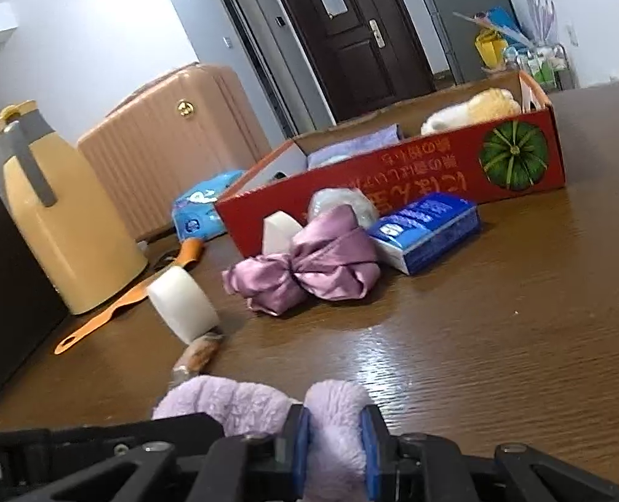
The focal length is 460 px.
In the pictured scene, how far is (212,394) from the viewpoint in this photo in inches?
6.36

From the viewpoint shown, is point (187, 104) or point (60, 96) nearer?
point (187, 104)

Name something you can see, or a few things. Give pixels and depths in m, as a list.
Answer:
- yellow jug (56, 215): 0.537 m
- bow (308, 268): 0.317 m
- orange shoehorn (130, 295): 0.551 m
- lilac cloth (333, 418): 0.126 m

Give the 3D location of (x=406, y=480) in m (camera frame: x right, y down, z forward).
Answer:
(0.020, 0.048, 0.086)

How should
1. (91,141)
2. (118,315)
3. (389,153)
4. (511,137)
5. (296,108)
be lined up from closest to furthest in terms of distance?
1. (511,137)
2. (389,153)
3. (118,315)
4. (91,141)
5. (296,108)

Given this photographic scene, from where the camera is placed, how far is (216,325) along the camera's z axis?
1.214 ft

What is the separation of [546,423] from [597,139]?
0.36 meters

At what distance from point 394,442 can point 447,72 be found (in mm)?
4834

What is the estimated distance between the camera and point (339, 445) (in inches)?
4.64

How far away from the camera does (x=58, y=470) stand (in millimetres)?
149

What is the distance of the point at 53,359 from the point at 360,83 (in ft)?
15.20

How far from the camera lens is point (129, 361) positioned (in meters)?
0.39

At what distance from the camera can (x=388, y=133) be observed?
1.826 ft

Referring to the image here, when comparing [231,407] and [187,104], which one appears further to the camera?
[187,104]

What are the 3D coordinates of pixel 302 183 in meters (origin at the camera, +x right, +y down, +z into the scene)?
(-0.007, -0.060, 0.405)

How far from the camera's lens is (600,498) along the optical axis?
6.1cm

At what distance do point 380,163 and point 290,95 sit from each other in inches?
155.48

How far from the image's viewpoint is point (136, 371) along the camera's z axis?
0.36 m
